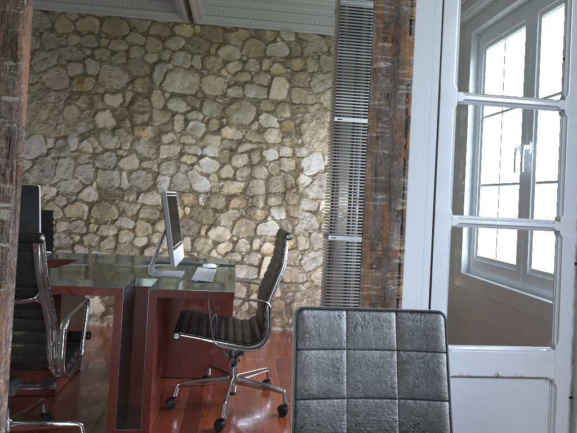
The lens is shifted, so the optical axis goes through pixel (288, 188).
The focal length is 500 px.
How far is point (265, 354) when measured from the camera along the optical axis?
387cm

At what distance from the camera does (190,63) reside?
4.58m

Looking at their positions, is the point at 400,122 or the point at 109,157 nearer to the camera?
the point at 400,122

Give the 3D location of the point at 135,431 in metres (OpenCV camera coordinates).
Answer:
(-0.75, 1.19, 2.44)

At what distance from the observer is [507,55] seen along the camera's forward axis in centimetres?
177

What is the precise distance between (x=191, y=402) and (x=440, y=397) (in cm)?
197

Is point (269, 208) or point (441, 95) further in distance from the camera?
point (269, 208)

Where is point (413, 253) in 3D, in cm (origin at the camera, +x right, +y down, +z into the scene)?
(43, 22, 171)

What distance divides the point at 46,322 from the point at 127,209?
98.0 inches

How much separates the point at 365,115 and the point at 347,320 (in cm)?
69

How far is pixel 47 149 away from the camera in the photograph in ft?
14.6

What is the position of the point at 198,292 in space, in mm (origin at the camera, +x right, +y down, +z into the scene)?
(-446, 515, 2478)

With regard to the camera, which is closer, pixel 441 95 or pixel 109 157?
pixel 441 95

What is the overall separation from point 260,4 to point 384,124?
3.25m

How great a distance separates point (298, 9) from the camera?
4587 mm

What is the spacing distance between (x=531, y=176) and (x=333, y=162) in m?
0.72

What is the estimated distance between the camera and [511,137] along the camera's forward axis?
1770 millimetres

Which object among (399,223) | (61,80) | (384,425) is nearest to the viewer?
(384,425)

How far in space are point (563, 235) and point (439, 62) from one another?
2.47 ft

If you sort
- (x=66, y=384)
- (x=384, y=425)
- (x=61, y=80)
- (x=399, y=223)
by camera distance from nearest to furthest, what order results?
(x=384, y=425) < (x=399, y=223) < (x=66, y=384) < (x=61, y=80)

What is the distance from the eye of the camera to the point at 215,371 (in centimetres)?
308

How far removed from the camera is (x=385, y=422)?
131cm

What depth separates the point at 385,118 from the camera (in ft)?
5.58
